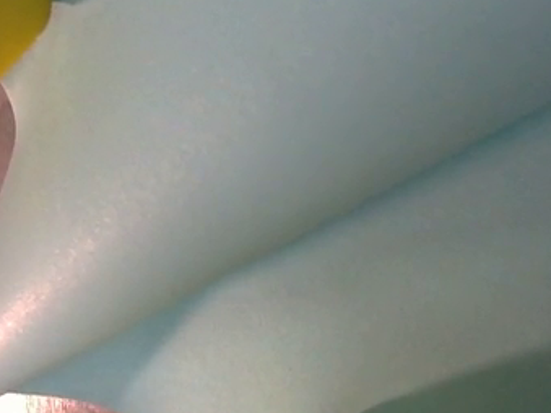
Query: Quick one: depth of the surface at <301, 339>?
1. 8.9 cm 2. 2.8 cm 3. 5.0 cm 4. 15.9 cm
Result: 1
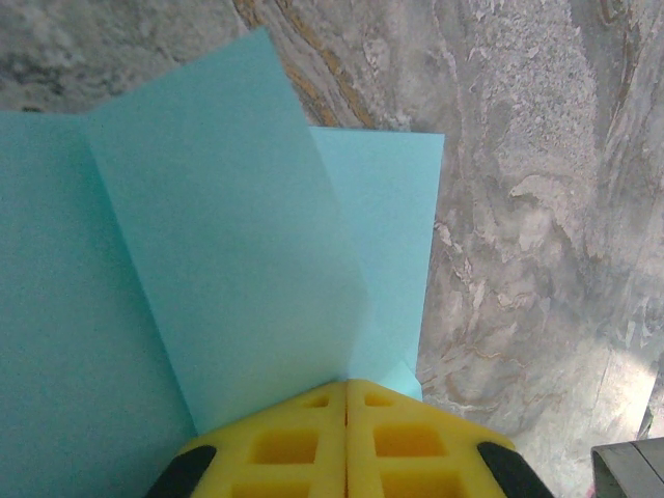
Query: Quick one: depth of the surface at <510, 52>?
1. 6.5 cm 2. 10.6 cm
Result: 2
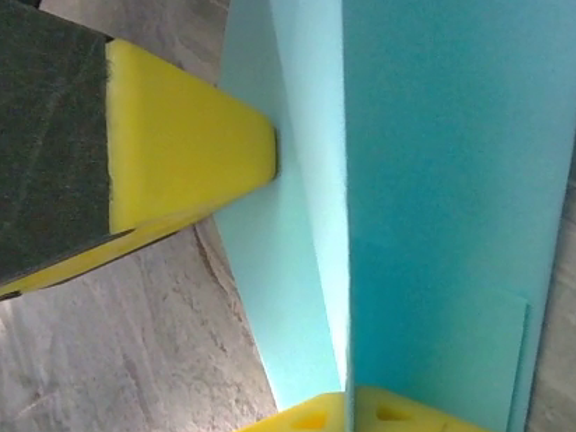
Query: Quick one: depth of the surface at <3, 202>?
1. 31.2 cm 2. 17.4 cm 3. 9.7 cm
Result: 3
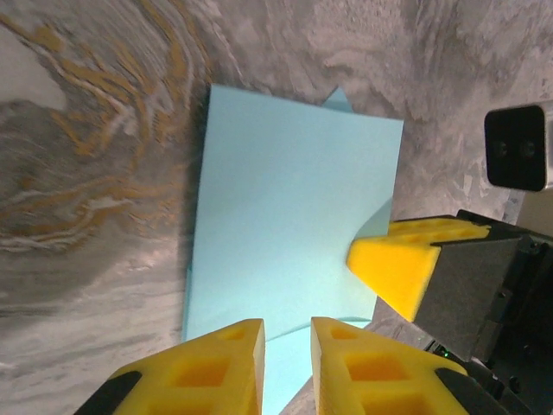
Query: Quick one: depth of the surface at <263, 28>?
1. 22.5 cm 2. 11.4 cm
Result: 2
